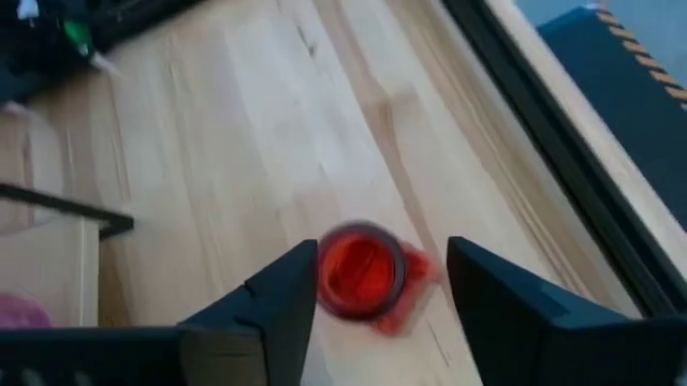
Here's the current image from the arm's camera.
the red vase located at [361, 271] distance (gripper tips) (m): 0.028
